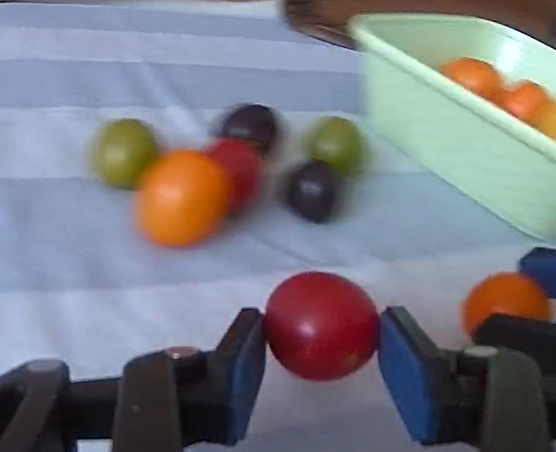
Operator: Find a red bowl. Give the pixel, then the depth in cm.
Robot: not visible
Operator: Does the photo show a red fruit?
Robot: yes
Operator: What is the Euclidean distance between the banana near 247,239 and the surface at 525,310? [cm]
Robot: not found
